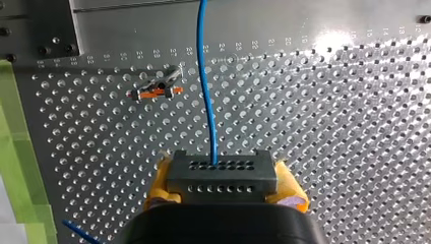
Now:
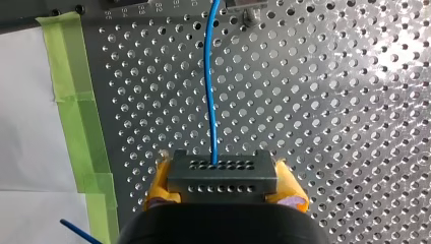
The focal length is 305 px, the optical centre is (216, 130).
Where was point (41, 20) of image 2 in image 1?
out of view
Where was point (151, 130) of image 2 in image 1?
[86, 166]
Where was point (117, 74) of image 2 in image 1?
[51, 117]
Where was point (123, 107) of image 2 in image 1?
[58, 146]
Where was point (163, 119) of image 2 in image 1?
[97, 156]
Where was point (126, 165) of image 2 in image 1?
[63, 197]
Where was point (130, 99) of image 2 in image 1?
[65, 139]
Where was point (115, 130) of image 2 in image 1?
[51, 167]
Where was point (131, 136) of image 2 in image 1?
[67, 172]
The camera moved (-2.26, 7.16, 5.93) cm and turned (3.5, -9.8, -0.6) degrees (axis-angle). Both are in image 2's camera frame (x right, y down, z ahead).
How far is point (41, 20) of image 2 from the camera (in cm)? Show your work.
Same point in image 1: out of view, so can't triangulate
Depth by eye ≈ 35.6 cm
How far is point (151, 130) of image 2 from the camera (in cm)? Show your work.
Same point in image 1: (86, 166)
Lens distortion: small
With the camera's turn undone = (86, 166) rotated by (-3.5, 9.8, 0.6) degrees = (143, 182)
Shift in y = 182 - 130 = 52 px
Pixels from centre = 182 - 130 = 52 px
Depth = (focal length * move down - pixels from centre * move ahead) / shift = (305 * 7.16 - 52 * 5.93) / 52 = (2183.8 - 308.36) / 52 = 1875.44 / 52 = 36.1 cm
